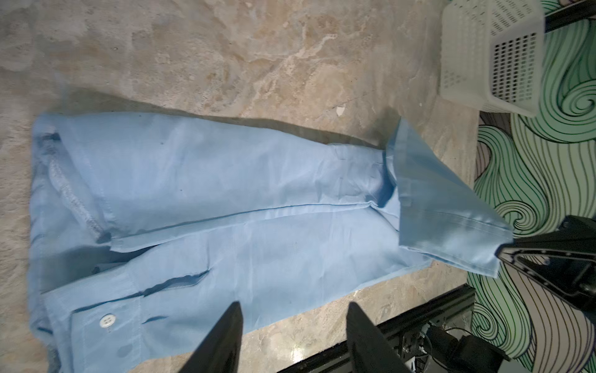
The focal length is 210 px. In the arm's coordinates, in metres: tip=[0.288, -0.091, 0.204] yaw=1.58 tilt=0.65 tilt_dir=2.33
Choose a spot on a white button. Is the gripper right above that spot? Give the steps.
White button: pixel (107, 320)
Going straight down, the gripper lands at: (217, 231)
Offset right in the image ≈ -0.104 m
Offset up in the image ≈ -0.067 m
Image right, in the arm's axes = (cos(yaw), sin(yaw)) = (cos(1.58), sin(1.58)) = (-0.009, 1.000)
Image up, in the arm's axes = (-sin(yaw), cos(yaw)) = (-1.000, -0.009)
Move = offset right × image right + offset up × image up = -0.104 × (-0.009, 1.000) + (-0.067) × (-1.000, -0.009) = (0.068, -0.103) m
New position = tip + move = (0.288, -0.091) + (0.068, -0.103) = (0.356, -0.194) m
Length of the move = √(0.068² + (-0.103)²) = 0.123 m
Lined up (within 0.02 m)? 0.123 ≥ 0.02, so no
